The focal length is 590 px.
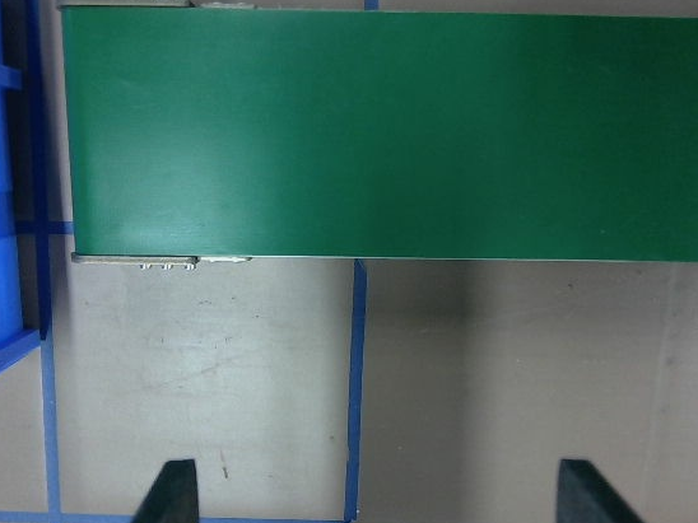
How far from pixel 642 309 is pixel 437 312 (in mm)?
159

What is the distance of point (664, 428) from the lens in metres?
0.479

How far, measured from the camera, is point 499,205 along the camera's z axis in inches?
14.82

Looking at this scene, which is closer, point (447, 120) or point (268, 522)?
point (447, 120)

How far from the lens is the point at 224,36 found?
35.5cm

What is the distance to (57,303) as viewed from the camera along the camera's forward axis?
17.60 inches

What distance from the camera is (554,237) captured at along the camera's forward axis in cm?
38.0

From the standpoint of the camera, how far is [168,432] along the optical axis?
46.7 cm

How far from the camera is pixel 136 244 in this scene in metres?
0.373

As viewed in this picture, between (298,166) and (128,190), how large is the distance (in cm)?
10.8

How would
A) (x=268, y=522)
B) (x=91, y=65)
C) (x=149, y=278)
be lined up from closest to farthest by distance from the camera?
(x=91, y=65) → (x=149, y=278) → (x=268, y=522)

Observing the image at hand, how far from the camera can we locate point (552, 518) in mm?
489

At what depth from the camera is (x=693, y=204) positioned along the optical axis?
380 millimetres

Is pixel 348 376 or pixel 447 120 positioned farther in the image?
pixel 348 376

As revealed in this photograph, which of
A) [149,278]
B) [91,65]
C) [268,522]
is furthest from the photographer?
[268,522]

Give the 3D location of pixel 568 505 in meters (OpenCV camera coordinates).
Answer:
(0.052, 0.057, 0.140)

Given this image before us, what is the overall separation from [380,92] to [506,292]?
0.188 metres

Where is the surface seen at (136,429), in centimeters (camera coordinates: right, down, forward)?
(-16.8, 13.3, 46.6)

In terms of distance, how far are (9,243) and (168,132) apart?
16.3 cm

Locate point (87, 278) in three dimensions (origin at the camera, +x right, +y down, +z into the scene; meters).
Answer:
(-0.199, 0.013, 0.445)

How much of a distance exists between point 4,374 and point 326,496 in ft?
0.892

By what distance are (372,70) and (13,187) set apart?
0.913 feet

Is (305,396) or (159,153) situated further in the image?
(305,396)
